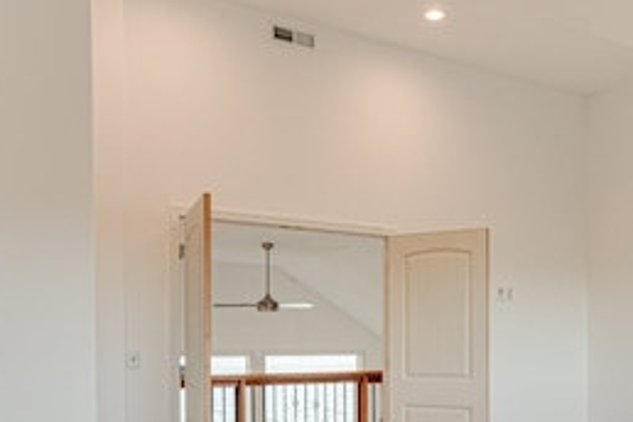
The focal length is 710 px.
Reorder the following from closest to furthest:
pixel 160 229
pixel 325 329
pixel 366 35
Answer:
pixel 160 229 < pixel 366 35 < pixel 325 329

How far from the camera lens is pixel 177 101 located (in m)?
4.96

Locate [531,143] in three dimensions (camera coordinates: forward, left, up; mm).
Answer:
(6302, -1933, 591)

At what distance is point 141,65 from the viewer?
488 cm

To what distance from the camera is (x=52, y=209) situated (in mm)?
3854

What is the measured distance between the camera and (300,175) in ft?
17.4

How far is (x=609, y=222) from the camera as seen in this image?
6.18 meters

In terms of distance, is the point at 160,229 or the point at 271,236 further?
the point at 271,236

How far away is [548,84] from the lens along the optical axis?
6.45 meters

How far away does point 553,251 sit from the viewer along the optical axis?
20.4 feet

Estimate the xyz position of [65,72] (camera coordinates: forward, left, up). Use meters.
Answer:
(3.99, 1.22, 0.65)

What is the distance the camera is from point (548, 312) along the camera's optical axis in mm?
6047

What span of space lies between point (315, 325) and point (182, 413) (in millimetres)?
6658

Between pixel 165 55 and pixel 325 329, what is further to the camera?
pixel 325 329

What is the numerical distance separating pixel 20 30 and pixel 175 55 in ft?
3.85

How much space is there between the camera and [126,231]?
15.3 feet

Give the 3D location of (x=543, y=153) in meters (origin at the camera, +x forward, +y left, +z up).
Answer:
(6.35, -2.07, 0.51)

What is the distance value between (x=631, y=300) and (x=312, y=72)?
10.7 ft

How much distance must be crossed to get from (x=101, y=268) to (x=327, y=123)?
1928mm

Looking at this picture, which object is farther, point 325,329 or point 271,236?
point 325,329

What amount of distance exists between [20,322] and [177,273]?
116 centimetres

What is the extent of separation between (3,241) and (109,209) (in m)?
0.89

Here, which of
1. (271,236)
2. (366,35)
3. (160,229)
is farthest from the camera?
(271,236)
